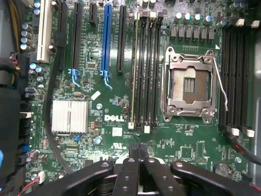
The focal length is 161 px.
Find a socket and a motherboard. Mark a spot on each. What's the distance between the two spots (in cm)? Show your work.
Socket: at (189, 83), depth ≈ 22.0 cm
Motherboard: at (196, 142), depth ≈ 22.0 cm
Gap across the image ≈ 8.2 cm
Depth gap = 22.0 - 22.0 = 0.0 cm
Distance = √(gap across the image² + depth gap²) = √(8.2² + 0.0²) = 8.2 cm
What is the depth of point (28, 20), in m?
0.218
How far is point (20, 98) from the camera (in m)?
0.193
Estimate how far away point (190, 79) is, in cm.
22.0
